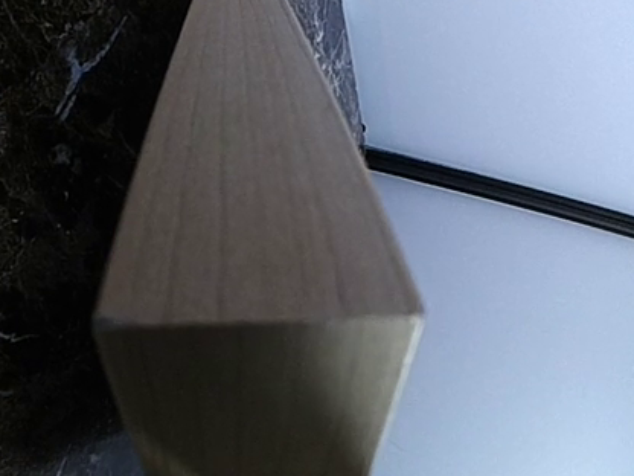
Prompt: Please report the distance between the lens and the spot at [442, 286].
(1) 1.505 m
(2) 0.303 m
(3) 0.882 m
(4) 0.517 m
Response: 3

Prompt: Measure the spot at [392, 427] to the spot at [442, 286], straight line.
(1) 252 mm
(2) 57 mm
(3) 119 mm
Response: 1

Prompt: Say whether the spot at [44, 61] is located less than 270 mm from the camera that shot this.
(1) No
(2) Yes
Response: 2

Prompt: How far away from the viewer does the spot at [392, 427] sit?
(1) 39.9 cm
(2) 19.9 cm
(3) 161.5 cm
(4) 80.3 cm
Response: 4

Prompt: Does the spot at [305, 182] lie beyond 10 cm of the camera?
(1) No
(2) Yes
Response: 1

